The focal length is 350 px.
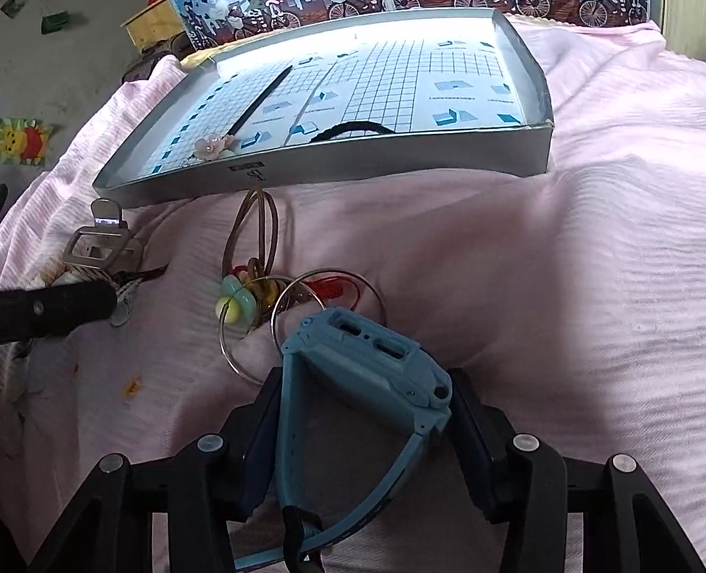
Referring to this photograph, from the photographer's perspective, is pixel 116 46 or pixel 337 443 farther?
pixel 116 46

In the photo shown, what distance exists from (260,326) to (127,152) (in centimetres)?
27.5

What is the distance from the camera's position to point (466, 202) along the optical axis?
152 mm

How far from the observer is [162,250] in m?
0.201

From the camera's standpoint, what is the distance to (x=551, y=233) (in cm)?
13.1

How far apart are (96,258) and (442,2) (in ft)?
3.226

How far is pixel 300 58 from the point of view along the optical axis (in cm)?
32.7

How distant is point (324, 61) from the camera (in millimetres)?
304

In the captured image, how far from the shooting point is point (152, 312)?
0.149 m

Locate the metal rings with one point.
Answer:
[253,329]

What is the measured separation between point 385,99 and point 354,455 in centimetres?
22.9

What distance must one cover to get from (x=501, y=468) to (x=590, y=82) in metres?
0.256

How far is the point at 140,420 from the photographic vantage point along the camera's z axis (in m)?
0.110

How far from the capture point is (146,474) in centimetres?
6.1

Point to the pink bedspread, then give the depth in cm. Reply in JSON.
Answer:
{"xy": [629, 289], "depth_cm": 10.6}

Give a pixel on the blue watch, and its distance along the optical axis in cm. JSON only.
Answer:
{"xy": [367, 363], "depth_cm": 9.4}

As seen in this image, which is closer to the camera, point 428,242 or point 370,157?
point 428,242

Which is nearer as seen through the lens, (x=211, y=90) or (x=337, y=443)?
(x=337, y=443)

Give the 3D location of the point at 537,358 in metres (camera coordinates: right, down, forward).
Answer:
(0.062, 0.024, 0.105)

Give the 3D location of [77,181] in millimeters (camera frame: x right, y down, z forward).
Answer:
(-310, -117, 289)
